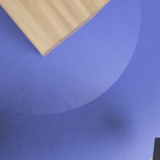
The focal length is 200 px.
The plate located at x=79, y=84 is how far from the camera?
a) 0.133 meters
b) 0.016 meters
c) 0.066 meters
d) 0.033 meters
a)
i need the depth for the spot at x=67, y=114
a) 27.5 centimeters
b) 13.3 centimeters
b)
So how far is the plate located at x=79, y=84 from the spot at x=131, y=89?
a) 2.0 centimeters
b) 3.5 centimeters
b)
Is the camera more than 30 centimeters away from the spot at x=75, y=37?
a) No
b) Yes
a)
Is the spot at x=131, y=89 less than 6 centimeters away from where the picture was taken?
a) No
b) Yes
a)
